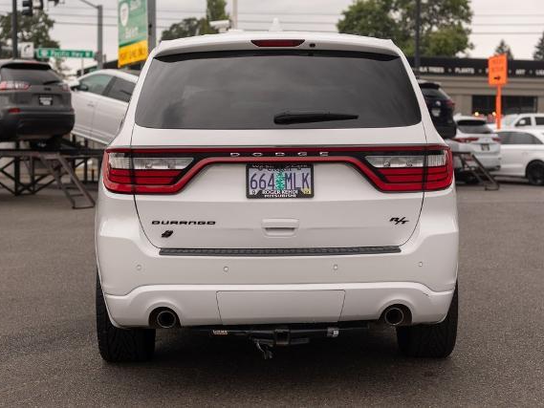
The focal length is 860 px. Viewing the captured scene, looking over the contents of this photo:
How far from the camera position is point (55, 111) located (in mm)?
16465

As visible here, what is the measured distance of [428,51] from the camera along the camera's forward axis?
77.5 m

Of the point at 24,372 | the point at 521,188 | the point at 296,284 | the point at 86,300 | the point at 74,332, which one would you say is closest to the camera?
the point at 296,284

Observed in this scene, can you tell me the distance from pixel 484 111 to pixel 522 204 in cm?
4917

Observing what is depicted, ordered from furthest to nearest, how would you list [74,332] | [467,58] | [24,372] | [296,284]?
[467,58] > [74,332] > [24,372] > [296,284]

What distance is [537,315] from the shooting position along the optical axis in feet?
21.5

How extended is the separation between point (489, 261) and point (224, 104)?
5808mm

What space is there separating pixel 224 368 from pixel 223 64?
5.95ft

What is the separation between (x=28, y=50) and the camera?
41.6 m

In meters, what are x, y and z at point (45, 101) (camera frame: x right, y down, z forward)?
(-4.29, -1.94, 16.37)

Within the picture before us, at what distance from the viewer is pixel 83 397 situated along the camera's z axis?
4.59m

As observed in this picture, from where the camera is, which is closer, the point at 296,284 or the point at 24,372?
the point at 296,284

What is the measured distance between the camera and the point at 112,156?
4.43 metres

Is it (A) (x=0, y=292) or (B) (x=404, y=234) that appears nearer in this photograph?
(B) (x=404, y=234)

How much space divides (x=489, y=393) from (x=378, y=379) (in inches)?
24.6

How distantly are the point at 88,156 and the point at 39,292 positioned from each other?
10.2 m

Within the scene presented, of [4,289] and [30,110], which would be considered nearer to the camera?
[4,289]

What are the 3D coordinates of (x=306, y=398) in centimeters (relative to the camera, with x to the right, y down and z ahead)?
(18, 102, 451)

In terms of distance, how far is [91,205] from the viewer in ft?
54.2

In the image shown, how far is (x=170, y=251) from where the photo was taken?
4304 millimetres

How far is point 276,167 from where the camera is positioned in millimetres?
4305

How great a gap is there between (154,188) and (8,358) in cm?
183

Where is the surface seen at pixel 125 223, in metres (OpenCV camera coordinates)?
(-0.74, 0.10, 4.38)
